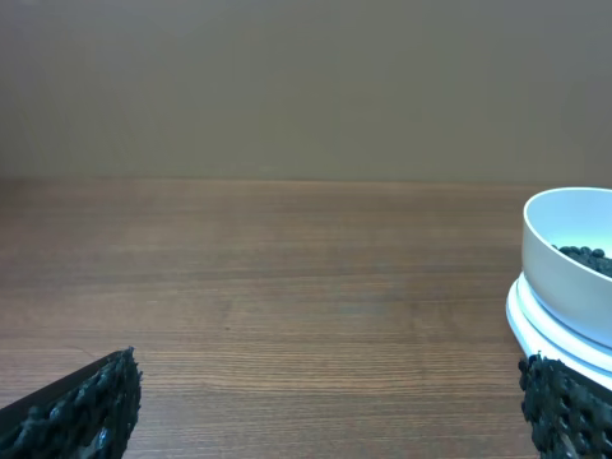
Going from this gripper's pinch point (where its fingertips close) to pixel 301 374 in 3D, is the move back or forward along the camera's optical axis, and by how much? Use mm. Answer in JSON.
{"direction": "forward", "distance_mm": 213}

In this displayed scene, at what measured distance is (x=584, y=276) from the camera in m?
0.243

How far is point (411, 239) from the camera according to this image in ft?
1.557

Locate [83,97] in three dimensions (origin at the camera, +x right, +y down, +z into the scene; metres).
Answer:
(-0.299, -0.178, 0.584)

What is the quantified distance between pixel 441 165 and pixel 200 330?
425mm

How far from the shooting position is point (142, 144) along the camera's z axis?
2.008 feet

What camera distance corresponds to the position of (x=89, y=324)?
1.179ft

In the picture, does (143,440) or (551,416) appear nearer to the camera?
(551,416)

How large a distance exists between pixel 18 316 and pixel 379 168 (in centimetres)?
45.8

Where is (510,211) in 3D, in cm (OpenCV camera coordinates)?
(27.6, -2.5, 53.5)

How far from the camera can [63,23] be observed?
0.539 metres

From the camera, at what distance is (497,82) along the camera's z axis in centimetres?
54.3

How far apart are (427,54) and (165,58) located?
0.343m

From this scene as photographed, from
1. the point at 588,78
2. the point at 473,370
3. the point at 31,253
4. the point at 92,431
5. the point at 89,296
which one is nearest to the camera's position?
the point at 92,431

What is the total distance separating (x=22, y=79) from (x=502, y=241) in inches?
25.50

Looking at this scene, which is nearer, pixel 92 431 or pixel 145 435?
pixel 92 431

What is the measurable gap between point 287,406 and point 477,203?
1.313ft

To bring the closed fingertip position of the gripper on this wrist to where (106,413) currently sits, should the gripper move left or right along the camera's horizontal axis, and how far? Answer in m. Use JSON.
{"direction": "left", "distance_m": 0.046}

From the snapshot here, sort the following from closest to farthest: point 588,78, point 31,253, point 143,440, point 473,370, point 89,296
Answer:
point 143,440
point 473,370
point 89,296
point 31,253
point 588,78

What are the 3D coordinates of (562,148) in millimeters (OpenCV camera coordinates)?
(381, -120, 581)

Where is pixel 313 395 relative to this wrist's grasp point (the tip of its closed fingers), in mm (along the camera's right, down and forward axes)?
(-2, 83, 195)

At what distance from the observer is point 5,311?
1.235 feet

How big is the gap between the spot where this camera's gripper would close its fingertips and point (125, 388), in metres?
0.046

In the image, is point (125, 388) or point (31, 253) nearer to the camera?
point (125, 388)

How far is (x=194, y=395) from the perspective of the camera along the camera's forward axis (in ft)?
0.965

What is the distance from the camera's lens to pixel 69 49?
0.553 metres

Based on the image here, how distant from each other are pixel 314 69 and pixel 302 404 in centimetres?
42.5
